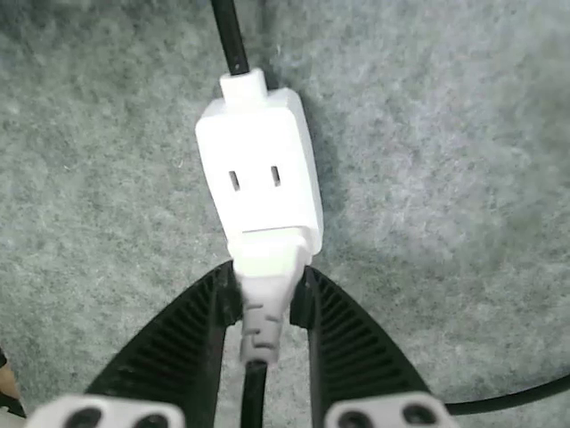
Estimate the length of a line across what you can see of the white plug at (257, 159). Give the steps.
Real size ≈ 6.4 cm
Edge pixels: (240, 75), (288, 306)
Size in the image = √((288 − 240)² + (306 − 75)²) = 236 px
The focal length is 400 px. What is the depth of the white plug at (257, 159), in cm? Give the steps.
Distance from the camera = focal length × real size ÷ size in the image = 400 × 6.4 ÷ 236 = 10.8 cm
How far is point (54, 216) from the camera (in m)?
0.15
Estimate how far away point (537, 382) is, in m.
0.17
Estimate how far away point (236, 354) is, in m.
0.18
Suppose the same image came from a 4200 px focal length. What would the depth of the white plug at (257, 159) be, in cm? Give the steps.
Distance from the camera = focal length × real size ÷ size in the image = 4200 × 6.4 ÷ 236 = 113.9 cm
